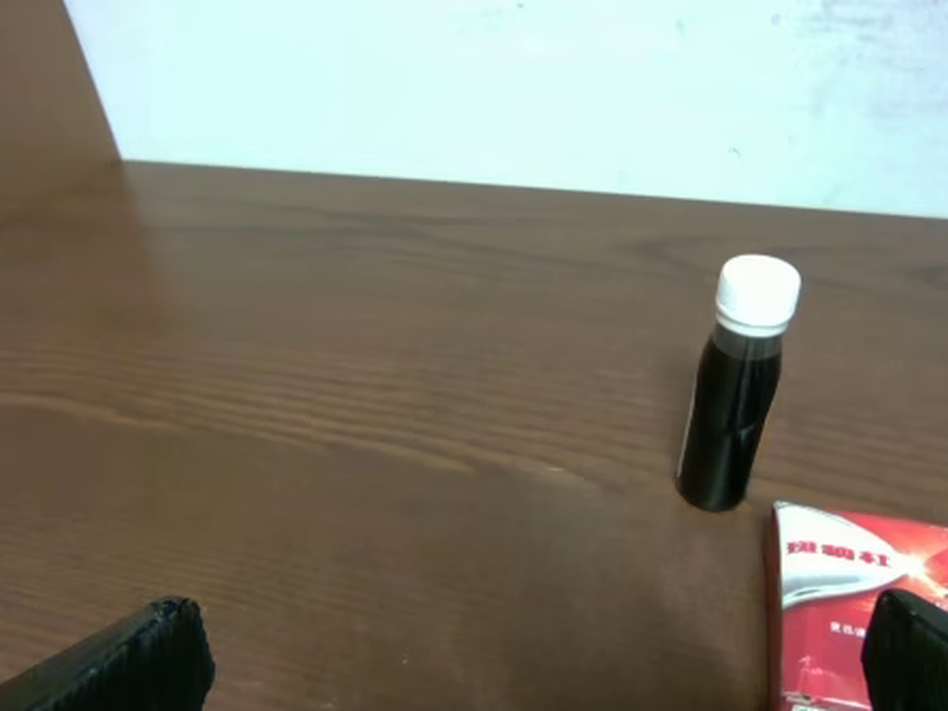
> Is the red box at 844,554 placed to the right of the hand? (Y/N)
Y
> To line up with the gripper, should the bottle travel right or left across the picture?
Left
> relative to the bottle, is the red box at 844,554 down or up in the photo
Down
